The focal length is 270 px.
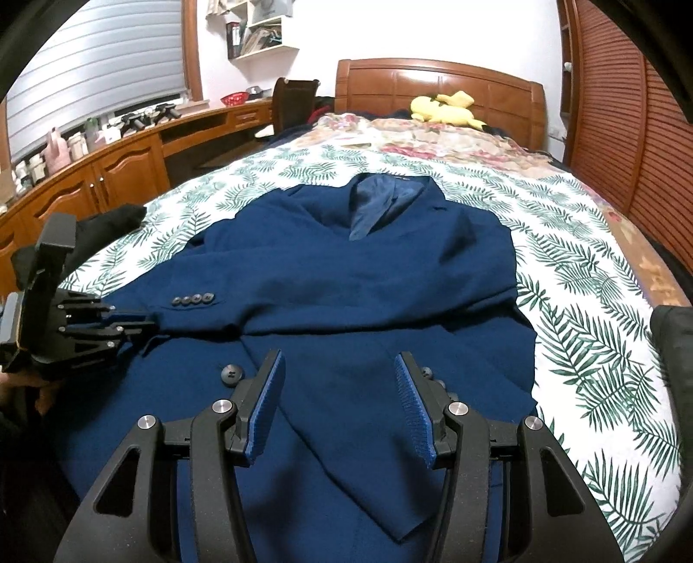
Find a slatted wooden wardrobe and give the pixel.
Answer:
[628,108]

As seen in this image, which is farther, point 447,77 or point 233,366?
point 447,77

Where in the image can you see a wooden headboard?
[437,86]

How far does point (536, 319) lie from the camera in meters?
0.238

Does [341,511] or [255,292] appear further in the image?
[255,292]

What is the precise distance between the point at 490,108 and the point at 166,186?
1.983 metres

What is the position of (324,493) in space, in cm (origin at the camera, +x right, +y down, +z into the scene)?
(-0.8, 11.6, 11.7)

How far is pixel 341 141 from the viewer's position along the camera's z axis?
3.343 ft

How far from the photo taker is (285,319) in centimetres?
23.1

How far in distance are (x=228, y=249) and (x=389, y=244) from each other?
21.1 cm

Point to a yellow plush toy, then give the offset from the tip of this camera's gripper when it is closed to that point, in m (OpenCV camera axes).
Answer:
(442, 110), offset (0.614, -1.095, 1.122)

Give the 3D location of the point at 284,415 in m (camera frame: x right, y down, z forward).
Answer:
(-0.036, 0.086, 0.162)

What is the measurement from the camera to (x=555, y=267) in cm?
30.3

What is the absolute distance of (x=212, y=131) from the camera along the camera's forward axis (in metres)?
1.256

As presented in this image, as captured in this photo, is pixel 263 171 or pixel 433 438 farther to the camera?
pixel 263 171

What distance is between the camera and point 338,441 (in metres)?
0.144

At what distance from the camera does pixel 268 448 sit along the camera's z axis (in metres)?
0.141

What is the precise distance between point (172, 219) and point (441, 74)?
1812 millimetres

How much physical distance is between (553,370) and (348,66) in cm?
211.6

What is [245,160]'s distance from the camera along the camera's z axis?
0.875 meters
